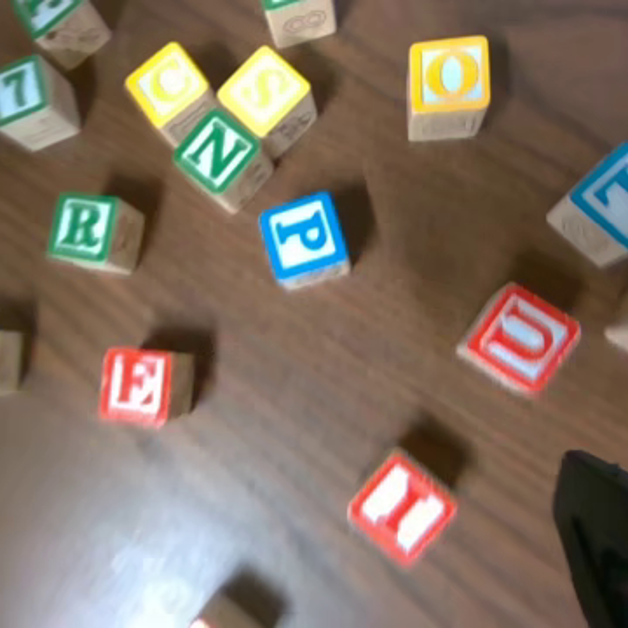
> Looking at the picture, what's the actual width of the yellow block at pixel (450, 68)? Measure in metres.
It's about 0.03 metres across.
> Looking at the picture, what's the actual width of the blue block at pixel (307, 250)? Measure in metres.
It's about 0.03 metres across.
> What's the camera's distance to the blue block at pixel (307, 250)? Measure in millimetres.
It's 226 millimetres away.
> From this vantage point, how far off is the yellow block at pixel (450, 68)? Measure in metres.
It's about 0.22 metres away.
